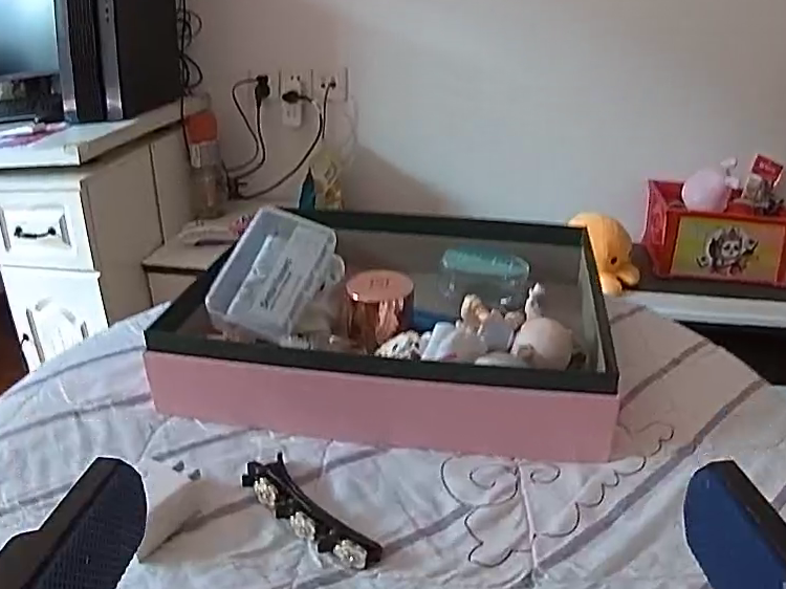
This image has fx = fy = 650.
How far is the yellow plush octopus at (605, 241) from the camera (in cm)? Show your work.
Physical size ~ 16.8 cm
Edges: (591, 213), (628, 287)
Size in the image = sqrt((628 - 591)**2 + (287 - 213)**2) = 83 px
Depth = focal length * physical size / size in the image = 650 * 16.8 / 83 = 131.6 cm
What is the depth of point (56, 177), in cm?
108.8
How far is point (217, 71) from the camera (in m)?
1.51
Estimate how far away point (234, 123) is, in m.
1.53
